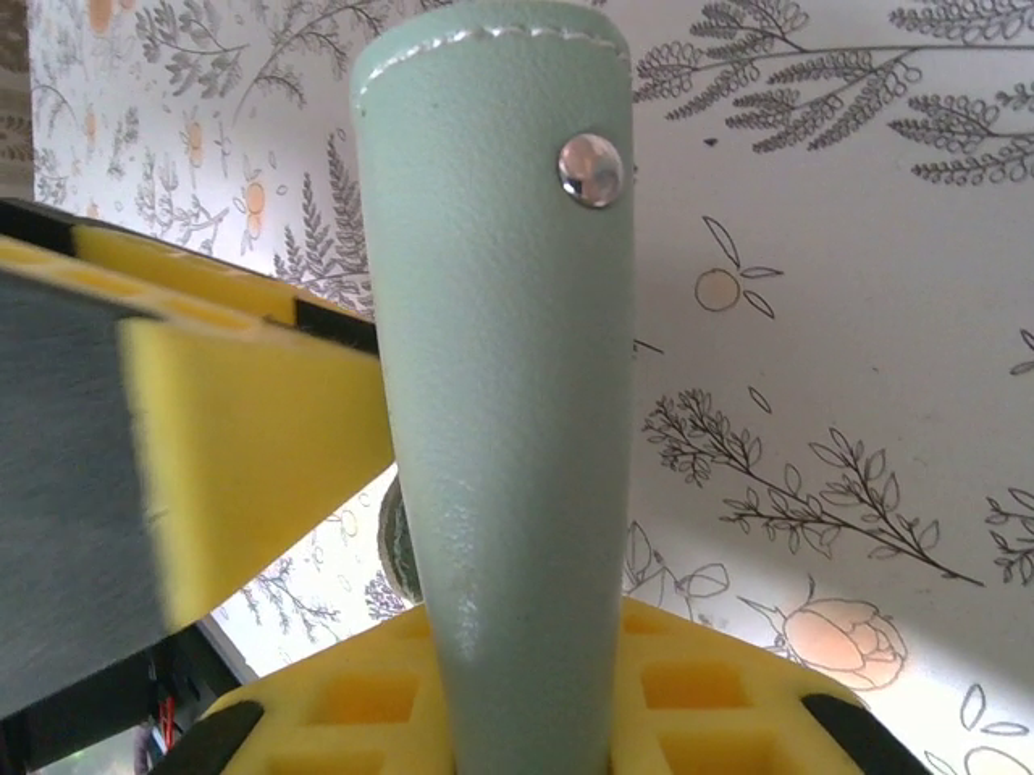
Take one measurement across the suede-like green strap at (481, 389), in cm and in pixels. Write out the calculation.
Physical size ≈ 2.2 cm
Endpoints: (387, 392), (631, 385)
Size in the image = √((631 − 387)² + (392 − 385)²) = 244 px
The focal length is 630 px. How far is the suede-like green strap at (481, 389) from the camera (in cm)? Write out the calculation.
Distance = focal length × physical size / size in the image = 630 × 2.2 / 244 = 5.7 cm
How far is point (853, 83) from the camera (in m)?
0.098
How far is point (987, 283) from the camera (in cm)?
8.9
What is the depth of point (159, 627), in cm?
7.0
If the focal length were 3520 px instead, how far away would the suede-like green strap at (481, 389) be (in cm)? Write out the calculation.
Distance = focal length × physical size / size in the image = 3520 × 2.2 / 244 = 31.7 cm
